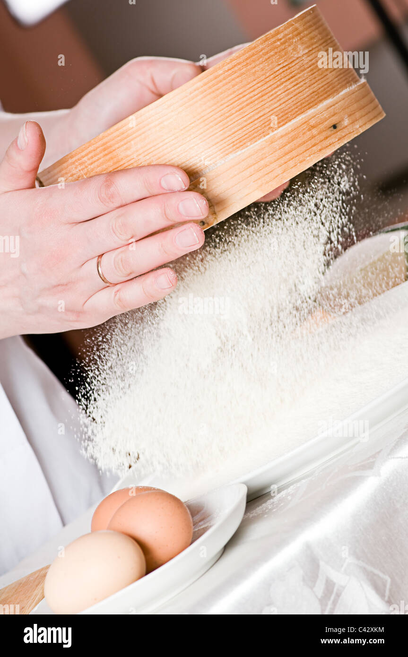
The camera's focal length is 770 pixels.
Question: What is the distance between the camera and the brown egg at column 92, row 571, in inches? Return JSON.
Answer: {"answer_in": 14.1}

